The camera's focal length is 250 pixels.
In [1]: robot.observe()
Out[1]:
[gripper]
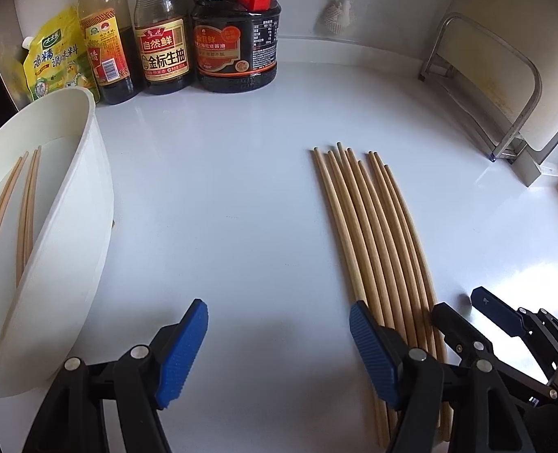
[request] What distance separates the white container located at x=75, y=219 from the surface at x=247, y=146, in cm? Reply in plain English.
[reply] As the crow flies, the white container located at x=75, y=219 to the surface at x=247, y=146 is 15.5 centimeters.
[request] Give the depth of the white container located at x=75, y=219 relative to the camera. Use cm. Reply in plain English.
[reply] The range from the camera to the white container located at x=75, y=219 is 9.8 centimeters.
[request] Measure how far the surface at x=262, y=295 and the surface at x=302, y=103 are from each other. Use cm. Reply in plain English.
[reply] The vector from the surface at x=262, y=295 to the surface at x=302, y=103 has a length of 21.5 centimeters.
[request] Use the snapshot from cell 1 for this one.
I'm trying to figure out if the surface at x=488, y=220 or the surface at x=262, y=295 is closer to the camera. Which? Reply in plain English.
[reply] Of the surface at x=262, y=295 and the surface at x=488, y=220, the one nearer the lens is the surface at x=262, y=295.
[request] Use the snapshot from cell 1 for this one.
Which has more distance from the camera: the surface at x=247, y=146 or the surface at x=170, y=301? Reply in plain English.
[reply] In terms of distance to the camera, between the surface at x=170, y=301 and the surface at x=247, y=146 the larger belongs to the surface at x=247, y=146.
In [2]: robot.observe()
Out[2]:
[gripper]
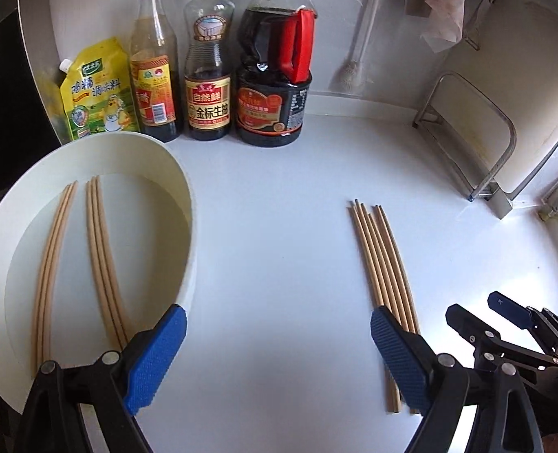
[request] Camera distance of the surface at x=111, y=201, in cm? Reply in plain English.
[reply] The camera is separated from the surface at x=111, y=201 by 23.7 centimeters.
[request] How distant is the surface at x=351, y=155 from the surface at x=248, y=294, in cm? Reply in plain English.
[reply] Going straight from the surface at x=248, y=294 to the surface at x=351, y=155 covers 26.4 centimeters.
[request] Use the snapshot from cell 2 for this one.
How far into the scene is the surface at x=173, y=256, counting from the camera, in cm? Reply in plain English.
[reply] Measured from the camera, the surface at x=173, y=256 is 21.3 centimeters away.
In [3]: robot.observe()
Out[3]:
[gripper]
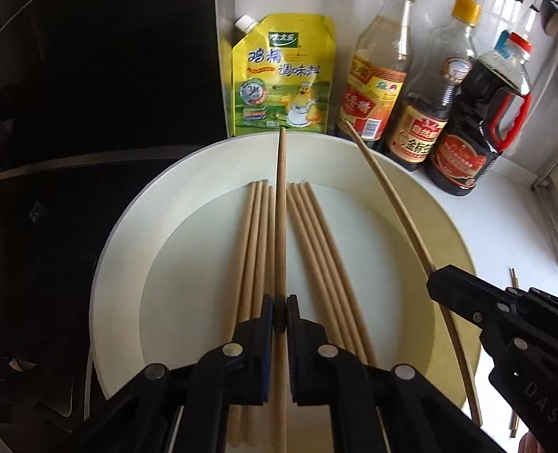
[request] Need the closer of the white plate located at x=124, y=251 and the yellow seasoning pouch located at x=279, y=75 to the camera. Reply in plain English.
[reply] Out of the white plate located at x=124, y=251 and the yellow seasoning pouch located at x=279, y=75, closest to the camera is the white plate.
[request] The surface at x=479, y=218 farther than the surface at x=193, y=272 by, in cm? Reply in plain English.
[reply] Along the optical axis, the surface at x=479, y=218 lies beyond the surface at x=193, y=272 by 8.7 centimeters.
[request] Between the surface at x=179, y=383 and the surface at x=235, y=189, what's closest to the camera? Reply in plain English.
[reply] Between the surface at x=179, y=383 and the surface at x=235, y=189, the lens is nearest to the surface at x=179, y=383.
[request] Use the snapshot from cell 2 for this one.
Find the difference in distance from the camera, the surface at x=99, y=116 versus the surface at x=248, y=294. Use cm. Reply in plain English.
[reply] The front-to-back separation from the surface at x=248, y=294 back to the surface at x=99, y=116 is 6.0 centimeters.
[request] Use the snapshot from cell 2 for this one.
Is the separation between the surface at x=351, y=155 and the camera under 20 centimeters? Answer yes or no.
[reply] no
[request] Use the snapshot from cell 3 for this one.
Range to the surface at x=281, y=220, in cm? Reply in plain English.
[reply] The surface at x=281, y=220 sits 15.1 centimeters from the camera.
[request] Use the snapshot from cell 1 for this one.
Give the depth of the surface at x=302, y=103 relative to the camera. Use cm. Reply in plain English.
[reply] The estimated depth of the surface at x=302, y=103 from the camera is 25.9 centimeters.
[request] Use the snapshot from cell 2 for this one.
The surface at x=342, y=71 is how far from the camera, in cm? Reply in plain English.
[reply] The surface at x=342, y=71 lies at roughly 36.3 centimeters from the camera.
